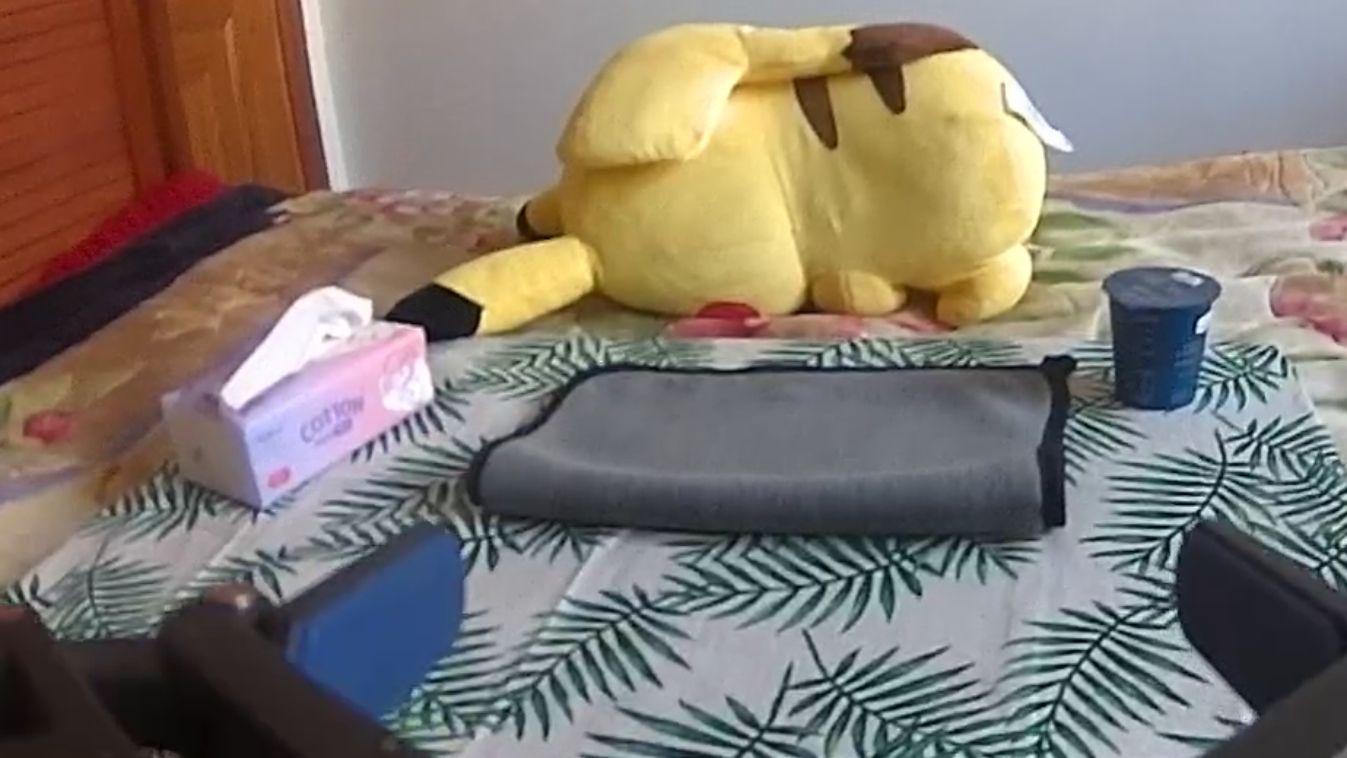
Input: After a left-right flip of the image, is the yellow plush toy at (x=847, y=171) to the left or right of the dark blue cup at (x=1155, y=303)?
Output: right
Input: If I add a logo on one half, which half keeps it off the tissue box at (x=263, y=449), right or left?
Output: right
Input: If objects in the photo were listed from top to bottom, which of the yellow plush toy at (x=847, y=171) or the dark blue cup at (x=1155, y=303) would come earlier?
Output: the yellow plush toy
